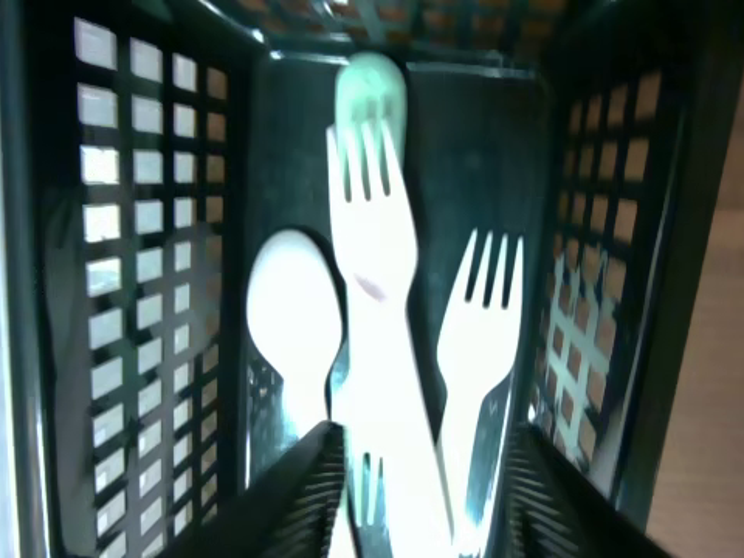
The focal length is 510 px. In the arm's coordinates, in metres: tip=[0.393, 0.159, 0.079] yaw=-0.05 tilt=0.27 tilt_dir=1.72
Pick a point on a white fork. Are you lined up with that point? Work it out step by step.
White fork: pixel (485, 310)
Where the gripper would land: (438, 339)
Gap right in the picture ≈ 0.015 m
Gap up in the picture ≈ 0.011 m
Picture right, in the arm's axes = (cos(yaw), sin(yaw)) = (cos(-0.05), sin(-0.05)) = (0.999, -0.050)
Picture up, in the arm's axes = (-sin(yaw), cos(yaw)) = (0.050, 0.999)
Move = gap right × picture right + gap up × picture up = 0.015 × (0.999, -0.050) + 0.011 × (0.050, 0.999) = (0.016, 0.010) m
Target = tip + move = (0.393, 0.159) + (0.016, 0.010) = (0.409, 0.169) m
Distance to move = √(0.016² + 0.010²) = 0.019 m
Lined up (within 0.02 m)? 0.019 < 0.02, so yes
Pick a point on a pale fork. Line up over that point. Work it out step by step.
Pale fork: pixel (375, 310)
Where the gripper would land: (438, 339)
Gap right in the picture ≈ -0.020 m
Gap up in the picture ≈ 0.013 m
Picture right, in the arm's axes = (cos(yaw), sin(yaw)) = (cos(-0.05), sin(-0.05)) = (0.999, -0.050)
Picture up, in the arm's axes = (-sin(yaw), cos(yaw)) = (0.050, 0.999)
Move = gap right × picture right + gap up × picture up = -0.020 × (0.999, -0.050) + 0.013 × (0.050, 0.999) = (-0.019, 0.014) m
Target = tip + move = (0.393, 0.159) + (-0.019, 0.014) = (0.374, 0.173) m
Distance to move = √((-0.019)² + 0.014²) = 0.024 m
Lined up before the move (within 0.02 m)? 0.024 ≥ 0.02, so no
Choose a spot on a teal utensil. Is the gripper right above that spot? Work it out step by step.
Teal utensil: pixel (371, 86)
Where the gripper would land: (438, 339)
Gap right in the picture ≈ -0.021 m
Gap up in the picture ≈ 0.083 m
Picture right, in the arm's axes = (cos(yaw), sin(yaw)) = (cos(-0.05), sin(-0.05)) = (0.999, -0.050)
Picture up, in the arm's axes = (-sin(yaw), cos(yaw)) = (0.050, 0.999)
Move = gap right × picture right + gap up × picture up = -0.021 × (0.999, -0.050) + 0.083 × (0.050, 0.999) = (-0.017, 0.084) m
Target = tip + move = (0.393, 0.159) + (-0.017, 0.084) = (0.376, 0.243) m
Distance to move = √((-0.017)² + 0.084²) = 0.086 m
Lined up (within 0.02 m)? 0.086 ≥ 0.02, so no
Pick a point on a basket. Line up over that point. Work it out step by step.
Basket: pixel (137, 279)
Where the gripper would land: (438, 339)
Gap right in the picture ≈ -0.073 m
Gap up in the picture ≈ 0.029 m
Picture right, in the arm's axes = (cos(yaw), sin(yaw)) = (cos(-0.05), sin(-0.05)) = (0.999, -0.050)
Picture up, in the arm's axes = (-sin(yaw), cos(yaw)) = (0.050, 0.999)
Move = gap right × picture right + gap up × picture up = -0.073 × (0.999, -0.050) + 0.029 × (0.050, 0.999) = (-0.071, 0.033) m
Target = tip + move = (0.393, 0.159) + (-0.071, 0.033) = (0.322, 0.192) m
Distance to move = √((-0.071)² + 0.033²) = 0.078 m
Lined up before the move (within 0.02 m)? 0.078 ≥ 0.02, so no
